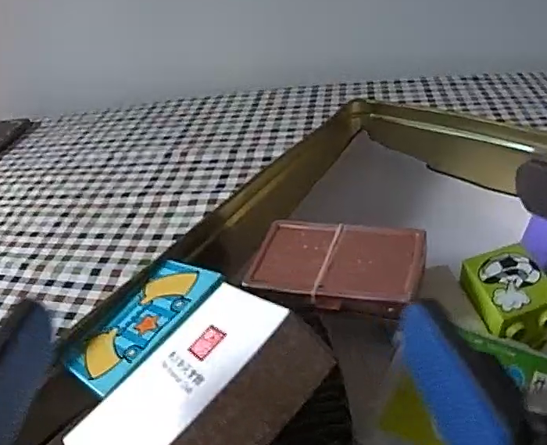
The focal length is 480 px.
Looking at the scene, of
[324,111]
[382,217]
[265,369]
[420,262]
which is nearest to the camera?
[265,369]

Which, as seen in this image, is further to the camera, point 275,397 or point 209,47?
point 209,47

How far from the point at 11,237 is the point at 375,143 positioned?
0.847ft

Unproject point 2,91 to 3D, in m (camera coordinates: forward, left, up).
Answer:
(0.495, 0.328, 0.155)

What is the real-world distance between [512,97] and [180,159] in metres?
0.301

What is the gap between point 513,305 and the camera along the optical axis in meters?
0.164

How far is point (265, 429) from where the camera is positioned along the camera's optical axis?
0.402ft

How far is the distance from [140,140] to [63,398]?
0.278 meters

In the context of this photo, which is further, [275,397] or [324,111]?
[324,111]

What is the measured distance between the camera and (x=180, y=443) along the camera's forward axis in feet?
0.356

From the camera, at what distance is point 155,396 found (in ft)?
0.409

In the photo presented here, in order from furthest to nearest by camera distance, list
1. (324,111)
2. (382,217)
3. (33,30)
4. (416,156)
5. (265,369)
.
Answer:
(33,30)
(324,111)
(416,156)
(382,217)
(265,369)

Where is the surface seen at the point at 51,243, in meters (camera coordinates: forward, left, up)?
(0.291, 0.146, -0.016)

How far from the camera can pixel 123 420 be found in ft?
0.400

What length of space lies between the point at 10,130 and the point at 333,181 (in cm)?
36.4

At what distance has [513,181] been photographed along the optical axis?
0.258 m

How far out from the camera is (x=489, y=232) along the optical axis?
242mm

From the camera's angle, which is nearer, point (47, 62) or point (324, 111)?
point (324, 111)

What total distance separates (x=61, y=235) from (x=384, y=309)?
0.742 feet

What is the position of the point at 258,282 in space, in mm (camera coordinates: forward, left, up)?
(189, 6, -24)

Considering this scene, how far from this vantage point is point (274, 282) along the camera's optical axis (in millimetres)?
186

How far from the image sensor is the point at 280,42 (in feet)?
1.468

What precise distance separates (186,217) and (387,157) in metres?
0.133
